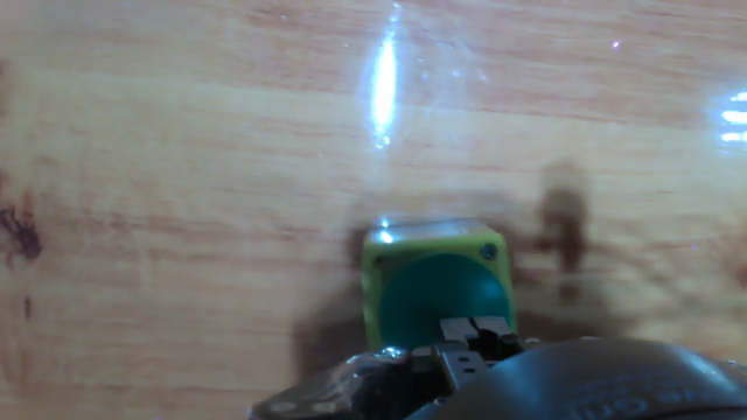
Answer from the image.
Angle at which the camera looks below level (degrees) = 85°
